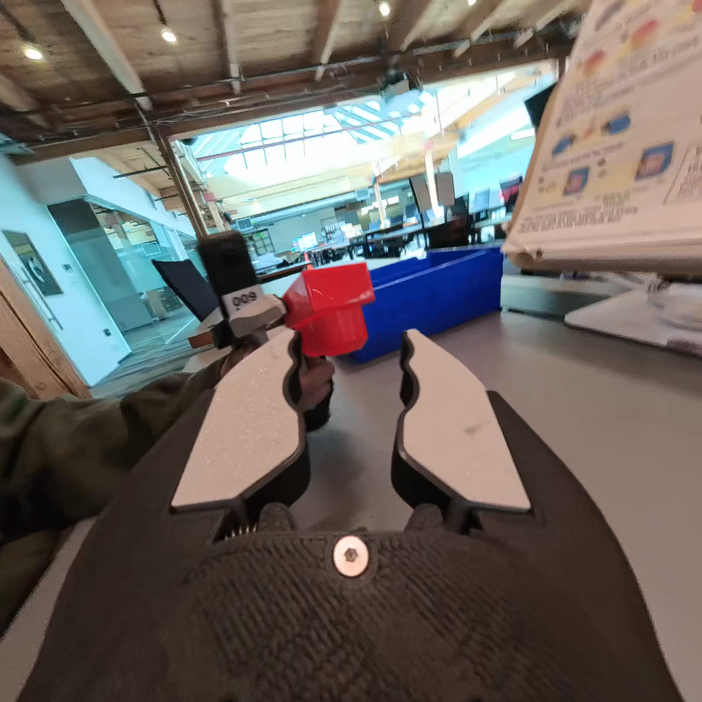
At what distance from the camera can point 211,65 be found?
3906mm

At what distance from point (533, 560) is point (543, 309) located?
1.589 feet

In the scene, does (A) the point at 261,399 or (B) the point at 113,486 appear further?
(B) the point at 113,486

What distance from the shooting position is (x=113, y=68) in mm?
3176

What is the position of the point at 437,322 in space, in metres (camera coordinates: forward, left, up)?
(0.460, -0.134, 0.045)

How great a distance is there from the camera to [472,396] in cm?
8.9

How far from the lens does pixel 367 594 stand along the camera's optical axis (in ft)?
0.15

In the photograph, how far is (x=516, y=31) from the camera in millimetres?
4602

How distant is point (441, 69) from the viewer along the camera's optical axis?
493.6 centimetres

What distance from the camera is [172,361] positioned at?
3.86 meters

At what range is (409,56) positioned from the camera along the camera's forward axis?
4.65 metres

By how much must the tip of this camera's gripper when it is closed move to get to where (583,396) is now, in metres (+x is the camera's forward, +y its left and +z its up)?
(0.109, -0.199, -0.047)

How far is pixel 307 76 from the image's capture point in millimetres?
4457

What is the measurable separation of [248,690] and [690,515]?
22.5 cm

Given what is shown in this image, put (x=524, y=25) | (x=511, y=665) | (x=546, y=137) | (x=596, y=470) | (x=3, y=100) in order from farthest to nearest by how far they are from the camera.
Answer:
1. (x=524, y=25)
2. (x=3, y=100)
3. (x=546, y=137)
4. (x=596, y=470)
5. (x=511, y=665)

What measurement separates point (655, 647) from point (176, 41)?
5303 millimetres

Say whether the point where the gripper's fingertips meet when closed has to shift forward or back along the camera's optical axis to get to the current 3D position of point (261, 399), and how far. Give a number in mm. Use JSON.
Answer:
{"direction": "back", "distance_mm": 57}

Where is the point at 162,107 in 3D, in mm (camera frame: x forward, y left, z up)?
(4109, 2635, 3400)

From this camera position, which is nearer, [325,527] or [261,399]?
[261,399]

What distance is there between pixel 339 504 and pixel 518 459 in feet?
0.58

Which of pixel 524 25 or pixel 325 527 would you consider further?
pixel 524 25

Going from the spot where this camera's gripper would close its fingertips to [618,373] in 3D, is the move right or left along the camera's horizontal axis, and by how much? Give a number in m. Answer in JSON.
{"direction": "right", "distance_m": 0.244}

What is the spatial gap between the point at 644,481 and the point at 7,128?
619.6 centimetres

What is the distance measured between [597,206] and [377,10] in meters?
5.56

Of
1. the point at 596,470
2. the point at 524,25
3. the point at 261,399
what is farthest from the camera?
the point at 524,25

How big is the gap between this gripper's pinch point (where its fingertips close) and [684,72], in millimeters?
360

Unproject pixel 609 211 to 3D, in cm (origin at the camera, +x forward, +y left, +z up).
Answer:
(27.1, -23.8, 12.9)
